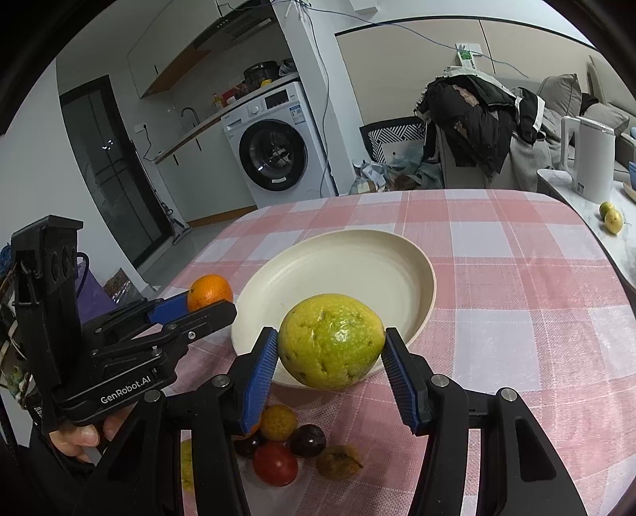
[INFO] the yellow-green round fruit at [330, 337] width (real): 0.047 m
[INFO] Euclidean the red tomato at [274, 463]–the yellow-green round fruit at [330, 337]: 0.098 m
[INFO] camera depth of the washing machine: 1.311 m
[INFO] farther one between the red tomato and the plate at [376, 267]: the plate
